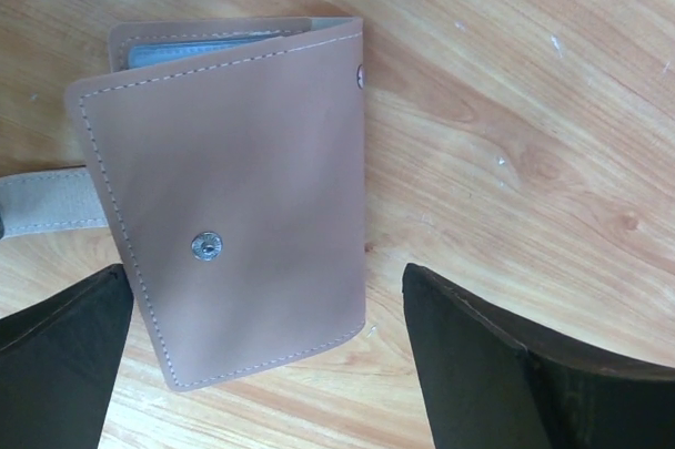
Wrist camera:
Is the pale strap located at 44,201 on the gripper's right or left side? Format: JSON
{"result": "left"}
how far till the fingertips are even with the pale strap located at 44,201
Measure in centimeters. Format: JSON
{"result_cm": 2.3}
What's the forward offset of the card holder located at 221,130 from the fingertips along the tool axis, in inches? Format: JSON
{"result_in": 0.8}
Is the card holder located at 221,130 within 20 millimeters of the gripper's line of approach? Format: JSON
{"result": false}
